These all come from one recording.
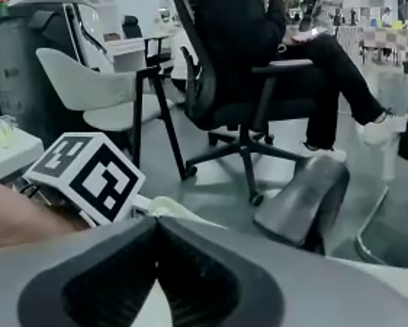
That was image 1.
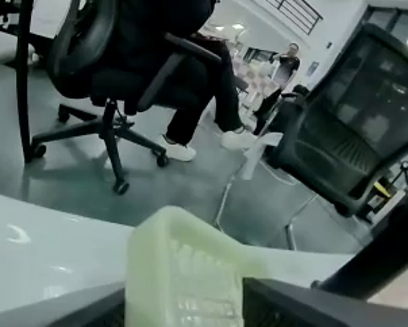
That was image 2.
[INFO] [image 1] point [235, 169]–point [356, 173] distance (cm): 67.2
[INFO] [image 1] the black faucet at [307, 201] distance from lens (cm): 13.7
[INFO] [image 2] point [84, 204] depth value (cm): 67.3
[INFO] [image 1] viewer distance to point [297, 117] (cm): 91.6
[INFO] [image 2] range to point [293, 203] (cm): 159.3
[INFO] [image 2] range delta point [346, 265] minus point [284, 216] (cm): -118.3
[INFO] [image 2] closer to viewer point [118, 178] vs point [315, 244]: point [118, 178]
